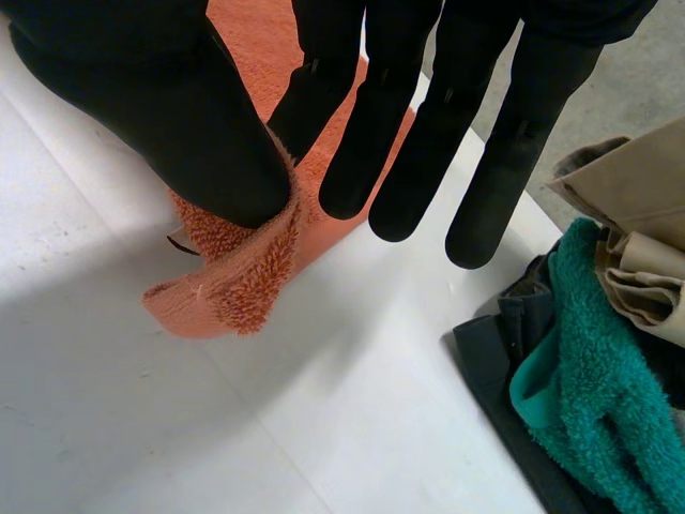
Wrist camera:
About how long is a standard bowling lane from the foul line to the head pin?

It is about 18 metres, or 60 feet, long.

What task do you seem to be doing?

Handling or folding a cloth

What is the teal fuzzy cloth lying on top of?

Dark folded fabric

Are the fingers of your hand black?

Yes, your hand's fingers are black.

the depth at the teal towel at <584, 364>? A rough figure will do.

0.18 m.

